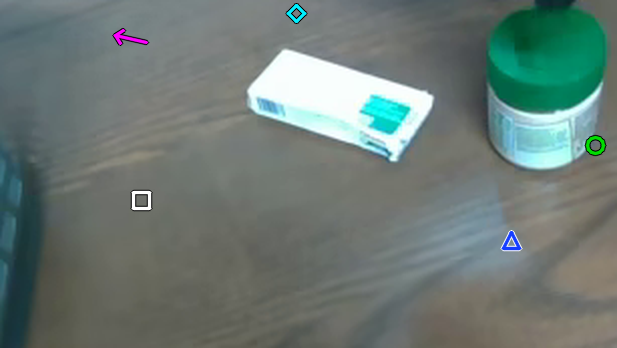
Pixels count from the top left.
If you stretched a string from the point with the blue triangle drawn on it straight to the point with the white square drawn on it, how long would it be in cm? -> roughly 25.9 cm
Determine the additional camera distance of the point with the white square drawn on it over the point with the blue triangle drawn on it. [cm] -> roughly 8.1 cm
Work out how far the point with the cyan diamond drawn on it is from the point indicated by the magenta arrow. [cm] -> roughly 16.8 cm
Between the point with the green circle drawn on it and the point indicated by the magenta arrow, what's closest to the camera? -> the point with the green circle drawn on it
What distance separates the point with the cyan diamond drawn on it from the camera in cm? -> roughly 55.9 cm
